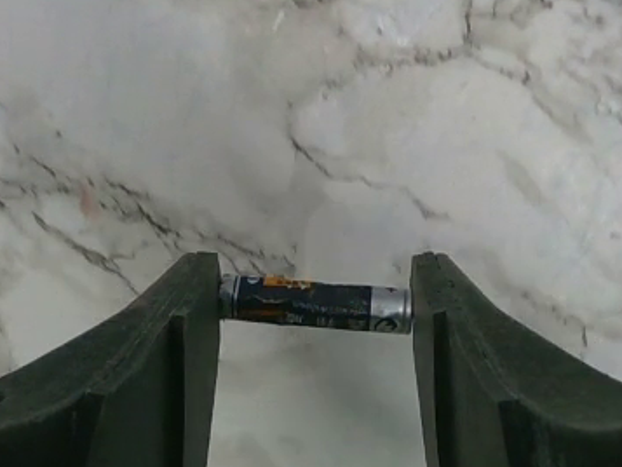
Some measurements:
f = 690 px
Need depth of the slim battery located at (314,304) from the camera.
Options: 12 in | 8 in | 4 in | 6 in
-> 6 in
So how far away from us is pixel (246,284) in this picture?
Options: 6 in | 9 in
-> 6 in
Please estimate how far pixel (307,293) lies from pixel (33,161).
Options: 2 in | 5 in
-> 5 in
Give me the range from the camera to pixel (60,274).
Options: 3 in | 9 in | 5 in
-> 9 in
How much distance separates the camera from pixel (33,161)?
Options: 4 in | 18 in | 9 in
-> 9 in
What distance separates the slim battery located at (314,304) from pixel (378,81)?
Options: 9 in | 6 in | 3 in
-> 3 in
